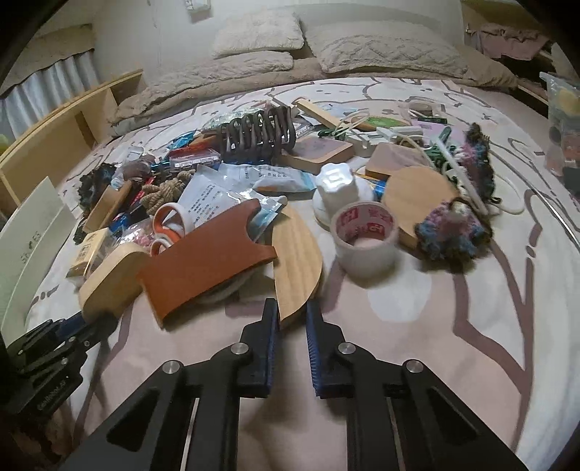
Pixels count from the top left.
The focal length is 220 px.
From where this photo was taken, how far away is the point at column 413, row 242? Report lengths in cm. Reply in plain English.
The range from the camera to the point at column 413, row 242 is 13.3 centimeters.
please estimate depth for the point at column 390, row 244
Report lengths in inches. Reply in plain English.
The estimated depth of the point at column 390, row 244 from the camera is 4.9 inches.
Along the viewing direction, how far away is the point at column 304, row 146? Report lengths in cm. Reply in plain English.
The estimated depth of the point at column 304, row 146 from the camera is 24.1 centimeters.
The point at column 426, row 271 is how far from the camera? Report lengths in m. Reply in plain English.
The range from the camera to the point at column 426, row 271 is 0.128 meters.
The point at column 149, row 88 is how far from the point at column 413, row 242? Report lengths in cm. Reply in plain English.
The direct distance between the point at column 413, row 242 and the point at column 149, row 88 works out to 103.9 centimeters.
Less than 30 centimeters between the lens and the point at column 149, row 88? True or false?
False.
